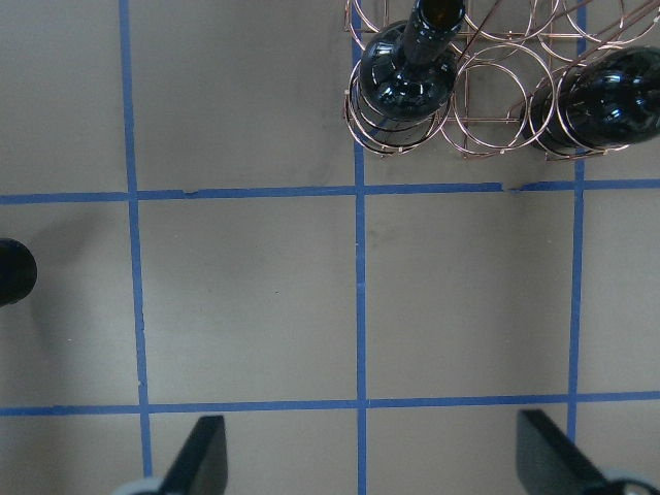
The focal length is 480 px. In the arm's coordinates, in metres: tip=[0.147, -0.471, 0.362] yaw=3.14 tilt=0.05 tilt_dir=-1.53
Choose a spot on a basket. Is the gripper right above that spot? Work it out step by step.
Basket: at (495, 98)
Where the gripper would land: (345, 286)
Gap right in the picture: about 0.162 m
Gap up in the picture: about 0.199 m
Picture right, in the arm's axes = (cos(yaw), sin(yaw)) = (cos(3.14), sin(3.14)) = (-1.000, 0.002)
Picture up, in the arm's axes = (-sin(yaw), cos(yaw)) = (-0.002, -1.000)
Move = gap right * picture right + gap up * picture up = 0.162 * (-1.000, 0.002) + 0.199 * (-0.002, -1.000) = (-0.162, -0.199) m
Target = tip + move = (0.147, -0.471) + (-0.162, -0.199) = (-0.015, -0.670) m
Distance to move = sqrt((-0.162)^2 + (-0.199)^2) = 0.257 m
Lined up (within 0.02 m)? 0.257 >= 0.02, so no
